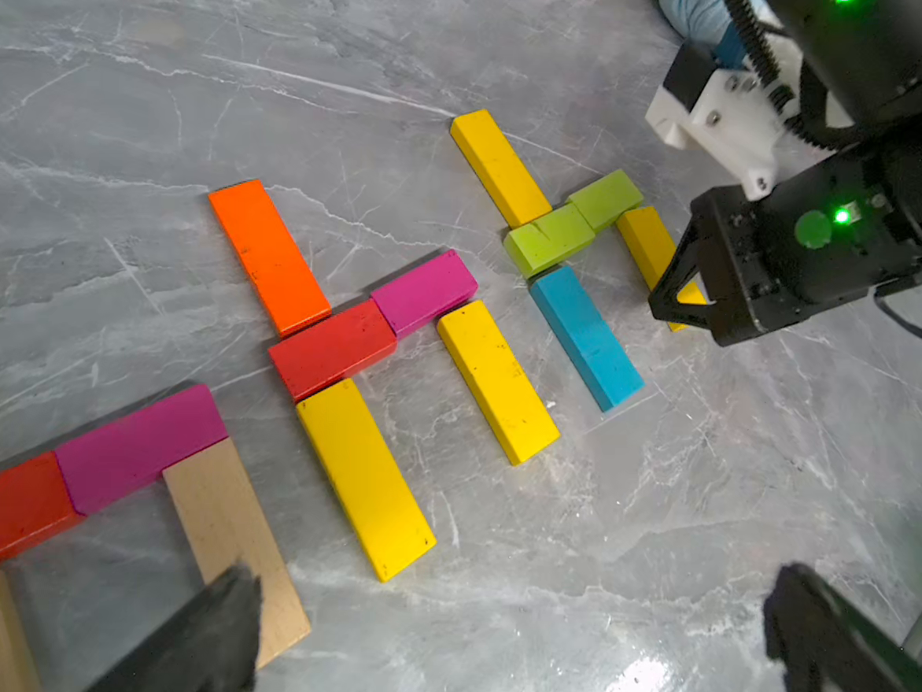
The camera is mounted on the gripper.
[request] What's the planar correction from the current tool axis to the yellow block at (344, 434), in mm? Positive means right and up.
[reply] -91, -91
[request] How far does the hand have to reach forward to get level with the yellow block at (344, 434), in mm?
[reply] 144
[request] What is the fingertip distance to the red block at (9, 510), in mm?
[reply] 240
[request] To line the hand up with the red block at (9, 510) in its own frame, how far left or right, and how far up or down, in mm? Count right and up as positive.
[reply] -207, -80
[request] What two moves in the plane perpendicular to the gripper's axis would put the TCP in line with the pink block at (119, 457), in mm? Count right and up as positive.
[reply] -178, -77
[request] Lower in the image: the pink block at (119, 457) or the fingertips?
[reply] the fingertips
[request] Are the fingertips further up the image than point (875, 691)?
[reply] yes
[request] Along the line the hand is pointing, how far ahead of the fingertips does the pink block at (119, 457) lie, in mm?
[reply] 113
